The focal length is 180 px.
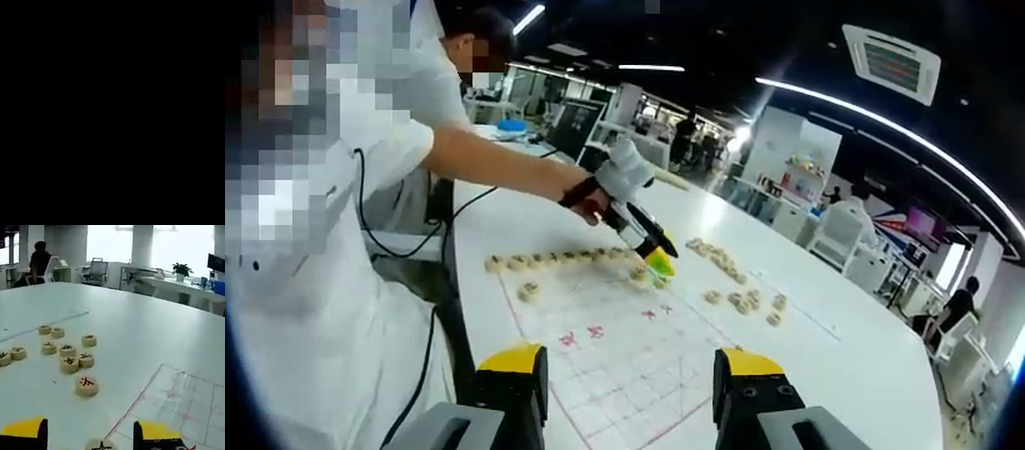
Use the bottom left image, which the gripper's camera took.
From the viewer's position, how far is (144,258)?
4.624 meters

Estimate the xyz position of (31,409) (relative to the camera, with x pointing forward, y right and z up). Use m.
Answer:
(0.167, -0.085, -0.078)

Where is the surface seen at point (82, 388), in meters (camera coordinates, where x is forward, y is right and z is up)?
(0.198, -0.033, -0.058)

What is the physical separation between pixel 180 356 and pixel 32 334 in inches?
11.59

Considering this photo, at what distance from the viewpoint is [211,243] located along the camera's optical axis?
358.7 cm

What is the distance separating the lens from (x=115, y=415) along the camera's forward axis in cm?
17.9

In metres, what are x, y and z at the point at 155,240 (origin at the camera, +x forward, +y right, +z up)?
(4.321, 1.271, 2.619)

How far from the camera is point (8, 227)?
469.0cm

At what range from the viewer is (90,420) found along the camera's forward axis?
6.61 inches

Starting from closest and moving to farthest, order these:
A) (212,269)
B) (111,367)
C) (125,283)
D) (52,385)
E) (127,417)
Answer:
1. (127,417)
2. (52,385)
3. (111,367)
4. (212,269)
5. (125,283)

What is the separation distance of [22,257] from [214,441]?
21.870 ft

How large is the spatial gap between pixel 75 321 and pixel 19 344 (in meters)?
0.166

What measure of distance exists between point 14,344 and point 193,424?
31.0 centimetres

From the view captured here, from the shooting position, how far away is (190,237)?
12.545 ft

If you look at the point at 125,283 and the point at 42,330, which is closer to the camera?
the point at 42,330

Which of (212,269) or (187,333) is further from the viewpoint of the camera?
(212,269)

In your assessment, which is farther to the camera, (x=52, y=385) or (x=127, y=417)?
(x=52, y=385)

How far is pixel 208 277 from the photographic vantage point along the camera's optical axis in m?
3.919

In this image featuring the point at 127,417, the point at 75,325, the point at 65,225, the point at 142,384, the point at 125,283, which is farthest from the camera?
the point at 65,225

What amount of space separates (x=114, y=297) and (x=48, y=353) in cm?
51.4

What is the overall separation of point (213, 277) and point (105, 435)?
4686 millimetres

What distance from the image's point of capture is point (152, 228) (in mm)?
4250

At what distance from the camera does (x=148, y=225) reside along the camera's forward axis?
14.001ft
